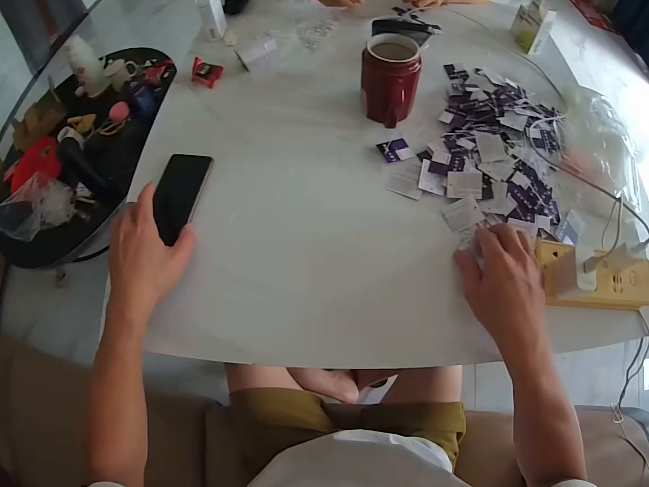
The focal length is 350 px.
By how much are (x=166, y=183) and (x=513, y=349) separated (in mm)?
484

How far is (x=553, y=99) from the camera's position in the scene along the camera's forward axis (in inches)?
19.15

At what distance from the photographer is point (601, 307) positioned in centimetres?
32.2

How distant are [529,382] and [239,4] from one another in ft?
2.869

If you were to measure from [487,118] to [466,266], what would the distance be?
0.774 ft

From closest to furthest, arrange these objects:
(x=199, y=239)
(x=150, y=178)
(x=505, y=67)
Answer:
(x=199, y=239)
(x=150, y=178)
(x=505, y=67)

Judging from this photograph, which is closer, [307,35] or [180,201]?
[180,201]

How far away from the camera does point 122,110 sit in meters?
0.836

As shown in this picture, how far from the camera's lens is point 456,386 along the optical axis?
577mm

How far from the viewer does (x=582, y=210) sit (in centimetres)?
39.2

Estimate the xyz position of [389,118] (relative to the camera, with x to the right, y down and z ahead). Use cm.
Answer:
(8.2, -16.5, 42.6)

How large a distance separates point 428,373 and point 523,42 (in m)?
0.700

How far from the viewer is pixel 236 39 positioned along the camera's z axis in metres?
0.573

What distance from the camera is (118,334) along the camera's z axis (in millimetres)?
307

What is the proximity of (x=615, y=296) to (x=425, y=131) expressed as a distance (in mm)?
352

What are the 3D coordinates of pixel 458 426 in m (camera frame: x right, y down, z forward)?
(0.243, 0.349, 0.548)

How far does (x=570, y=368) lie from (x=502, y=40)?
117.2cm

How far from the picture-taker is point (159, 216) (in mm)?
451

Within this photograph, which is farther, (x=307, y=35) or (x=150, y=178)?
(x=307, y=35)

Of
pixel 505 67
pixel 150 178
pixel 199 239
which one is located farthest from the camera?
pixel 505 67

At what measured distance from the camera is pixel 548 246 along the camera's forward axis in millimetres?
351

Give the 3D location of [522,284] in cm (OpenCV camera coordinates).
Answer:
(18.8, 4.0, 28.8)
